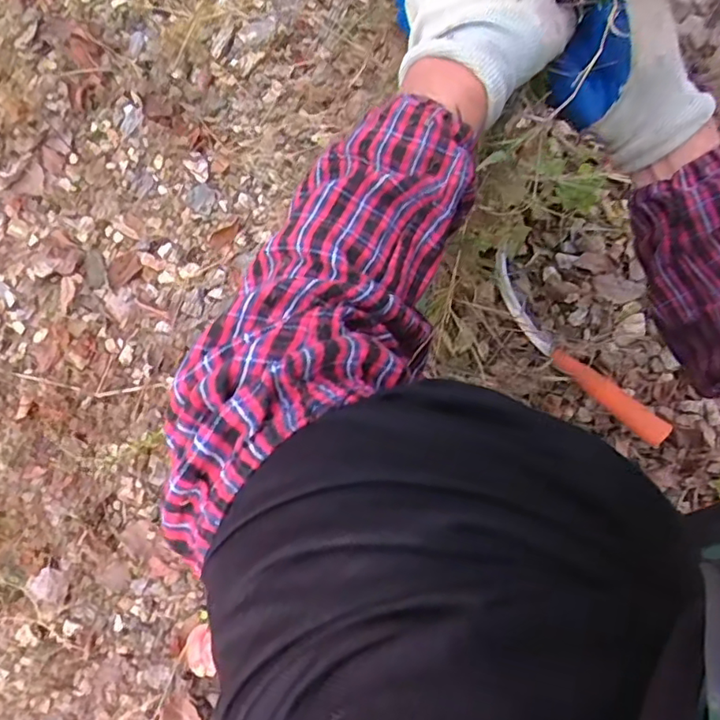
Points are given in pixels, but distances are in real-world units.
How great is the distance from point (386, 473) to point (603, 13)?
325 millimetres

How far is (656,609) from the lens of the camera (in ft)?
0.43

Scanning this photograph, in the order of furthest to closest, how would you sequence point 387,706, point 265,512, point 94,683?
point 94,683
point 265,512
point 387,706

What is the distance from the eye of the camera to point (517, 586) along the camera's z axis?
12.8 cm

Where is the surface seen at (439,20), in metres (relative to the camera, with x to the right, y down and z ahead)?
(0.045, -0.190, 0.325)

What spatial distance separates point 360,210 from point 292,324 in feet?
0.26

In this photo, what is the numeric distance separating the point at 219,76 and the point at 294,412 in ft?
2.04

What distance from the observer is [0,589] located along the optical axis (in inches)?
22.49

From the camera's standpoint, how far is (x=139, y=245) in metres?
0.64

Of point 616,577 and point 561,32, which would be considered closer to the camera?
point 616,577

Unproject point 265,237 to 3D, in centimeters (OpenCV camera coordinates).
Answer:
(-10.6, -13.7, 65.1)

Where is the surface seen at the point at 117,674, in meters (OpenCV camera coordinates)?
(-0.236, 0.307, 0.565)

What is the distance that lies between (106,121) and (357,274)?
1.839 feet

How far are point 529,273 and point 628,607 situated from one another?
552 millimetres

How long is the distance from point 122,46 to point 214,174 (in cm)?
20.3

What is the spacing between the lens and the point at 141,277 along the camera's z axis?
635 mm

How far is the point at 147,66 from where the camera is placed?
683 mm

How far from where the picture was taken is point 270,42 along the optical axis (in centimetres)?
69.5

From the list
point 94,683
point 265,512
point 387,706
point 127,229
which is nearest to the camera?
point 387,706

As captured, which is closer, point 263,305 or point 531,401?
point 263,305

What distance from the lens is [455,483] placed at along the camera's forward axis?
15.0 centimetres

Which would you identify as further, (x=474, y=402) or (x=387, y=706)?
(x=474, y=402)

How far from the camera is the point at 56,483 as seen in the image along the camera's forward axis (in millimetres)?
592
